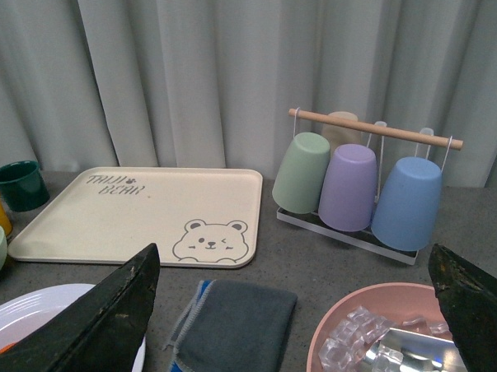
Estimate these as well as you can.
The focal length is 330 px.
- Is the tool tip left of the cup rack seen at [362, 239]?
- yes
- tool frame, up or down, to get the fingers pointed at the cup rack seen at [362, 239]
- down
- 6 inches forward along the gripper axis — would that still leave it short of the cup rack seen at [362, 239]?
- yes
